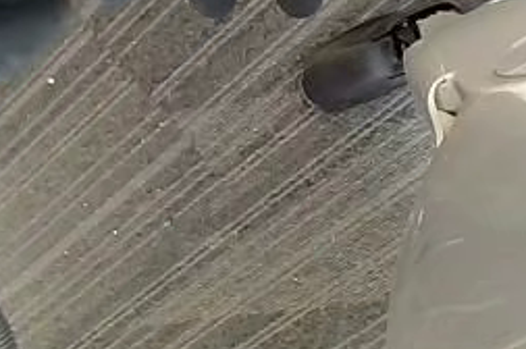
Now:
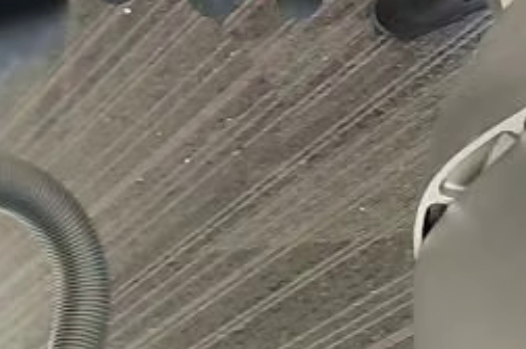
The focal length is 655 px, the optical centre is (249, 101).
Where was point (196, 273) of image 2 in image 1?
[125, 348]
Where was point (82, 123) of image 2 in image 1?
[3, 195]
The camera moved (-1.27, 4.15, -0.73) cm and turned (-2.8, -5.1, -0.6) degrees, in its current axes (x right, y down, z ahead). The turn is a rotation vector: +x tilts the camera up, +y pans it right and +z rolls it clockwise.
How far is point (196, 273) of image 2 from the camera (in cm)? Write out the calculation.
In image 1: (125, 348)
Lens distortion: small
With the camera's turn undone = (125, 348) rotated by (2.8, 5.1, 0.6) degrees = (184, 308)
Disparity in y = 308 - 273 = 35 px
Pixels from centre = 308 - 101 = 207 px
Depth = (focal length · move down - pixels from centre · move ahead) / disparity = (655 · 4.15 - 207 · (-0.73)) / 35 = (2718.25 - (-151.11)) / 35 = 2869.36 / 35 = 82.0 cm
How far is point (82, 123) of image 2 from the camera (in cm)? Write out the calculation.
In image 1: (3, 195)
Lens distortion: small
With the camera's turn undone = (3, 195) rotated by (2.8, 5.1, 0.6) degrees = (68, 158)
Disparity in y = 158 - 123 = 35 px
Pixels from centre = 158 - 101 = 57 px
Depth = (focal length · move down - pixels from centre · move ahead) / disparity = (655 · 4.15 - 57 · (-0.73)) / 35 = (2718.25 - (-41.61)) / 35 = 2759.86 / 35 = 78.9 cm
